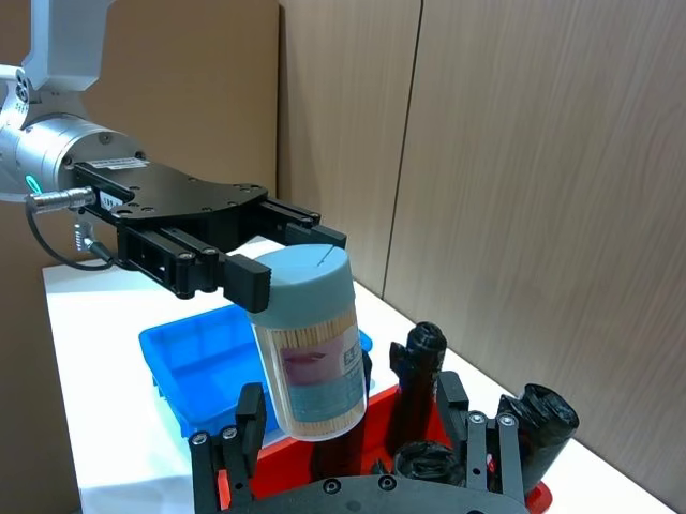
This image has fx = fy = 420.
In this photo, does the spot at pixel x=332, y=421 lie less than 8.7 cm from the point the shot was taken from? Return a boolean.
false
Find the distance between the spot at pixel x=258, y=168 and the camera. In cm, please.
approx. 98.3 cm
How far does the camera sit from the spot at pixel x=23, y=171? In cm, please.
approx. 25.1 cm
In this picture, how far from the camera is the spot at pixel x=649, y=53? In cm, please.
approx. 38.2 cm
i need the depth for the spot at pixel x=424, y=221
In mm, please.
approx. 657 mm
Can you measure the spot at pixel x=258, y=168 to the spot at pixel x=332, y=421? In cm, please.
approx. 85.9 cm
